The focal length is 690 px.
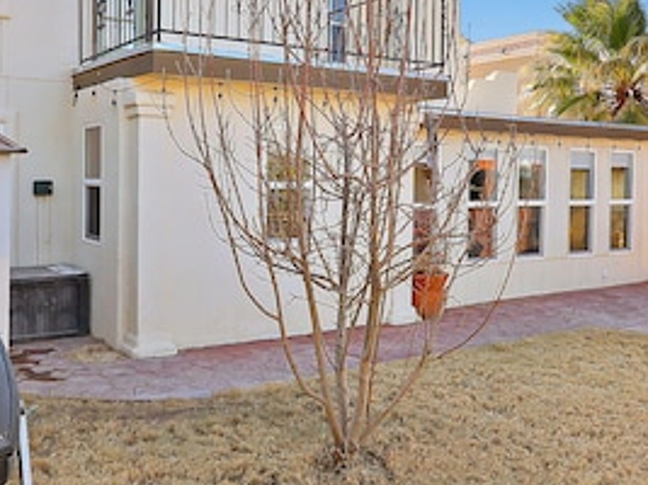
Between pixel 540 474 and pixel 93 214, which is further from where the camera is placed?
pixel 93 214

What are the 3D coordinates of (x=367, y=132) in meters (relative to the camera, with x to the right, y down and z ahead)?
(0.24, -0.67, 4.14)

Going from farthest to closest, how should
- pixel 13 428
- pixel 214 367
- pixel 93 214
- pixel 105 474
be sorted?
pixel 93 214, pixel 214 367, pixel 105 474, pixel 13 428

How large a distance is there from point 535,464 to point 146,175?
4.36 m

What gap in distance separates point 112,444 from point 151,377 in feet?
5.72

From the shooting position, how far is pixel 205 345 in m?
7.63

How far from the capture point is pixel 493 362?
24.3 ft

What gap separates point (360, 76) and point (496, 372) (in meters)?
3.26

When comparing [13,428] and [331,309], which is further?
[331,309]

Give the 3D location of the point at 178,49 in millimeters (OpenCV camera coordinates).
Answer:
(-1458, -1915, 6571)

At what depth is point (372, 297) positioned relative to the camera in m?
4.31

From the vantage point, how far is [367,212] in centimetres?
433

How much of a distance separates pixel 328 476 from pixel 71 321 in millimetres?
4630

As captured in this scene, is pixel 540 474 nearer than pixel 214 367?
Yes

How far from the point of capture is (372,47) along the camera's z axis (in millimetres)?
3840

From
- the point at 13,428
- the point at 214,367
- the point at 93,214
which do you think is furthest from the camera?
the point at 93,214

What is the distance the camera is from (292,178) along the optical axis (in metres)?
4.21

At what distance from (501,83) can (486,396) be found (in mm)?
8301

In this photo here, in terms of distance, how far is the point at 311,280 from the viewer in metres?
4.29

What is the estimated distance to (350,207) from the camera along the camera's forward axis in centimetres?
446

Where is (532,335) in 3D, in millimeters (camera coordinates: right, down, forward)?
(2447, 1067, 8858)

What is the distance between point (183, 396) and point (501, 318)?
5.27 meters

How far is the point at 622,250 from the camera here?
13083mm
